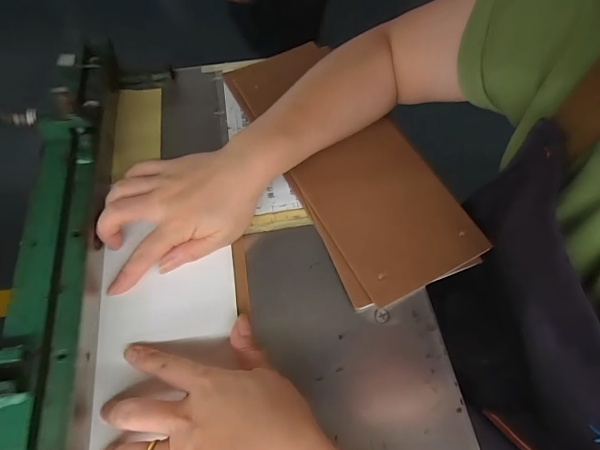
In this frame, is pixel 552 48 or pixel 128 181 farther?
pixel 128 181

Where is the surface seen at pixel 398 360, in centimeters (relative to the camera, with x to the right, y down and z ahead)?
(7.8, 10.7, 28.0)

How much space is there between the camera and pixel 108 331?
0.930 feet

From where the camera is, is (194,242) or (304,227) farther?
(304,227)

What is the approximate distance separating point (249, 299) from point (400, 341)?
5.03 inches

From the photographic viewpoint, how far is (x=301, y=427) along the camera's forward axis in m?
0.200

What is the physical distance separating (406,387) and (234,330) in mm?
139

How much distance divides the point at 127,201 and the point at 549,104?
0.311 metres

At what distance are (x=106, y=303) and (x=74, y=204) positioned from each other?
8.7 cm

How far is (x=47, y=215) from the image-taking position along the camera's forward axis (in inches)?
11.20

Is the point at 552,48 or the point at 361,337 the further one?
the point at 361,337

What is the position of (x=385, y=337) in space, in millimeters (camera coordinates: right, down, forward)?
(69, 91, 287)

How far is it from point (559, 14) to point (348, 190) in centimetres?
18.8

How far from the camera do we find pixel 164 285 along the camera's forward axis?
0.304 metres

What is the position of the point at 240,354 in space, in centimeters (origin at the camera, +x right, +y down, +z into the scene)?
(-4.4, 9.5, 26.1)

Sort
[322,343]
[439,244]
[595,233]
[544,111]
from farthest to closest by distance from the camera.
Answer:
[439,244] → [322,343] → [544,111] → [595,233]

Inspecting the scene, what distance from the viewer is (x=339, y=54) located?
0.330m

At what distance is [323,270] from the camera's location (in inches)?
12.31

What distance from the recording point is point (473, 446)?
252 mm

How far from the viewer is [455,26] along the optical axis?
11.04 inches

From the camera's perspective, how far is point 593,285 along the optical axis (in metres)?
0.210

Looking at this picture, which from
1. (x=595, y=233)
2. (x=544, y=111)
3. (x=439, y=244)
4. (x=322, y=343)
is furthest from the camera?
(x=439, y=244)

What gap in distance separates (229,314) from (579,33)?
297mm
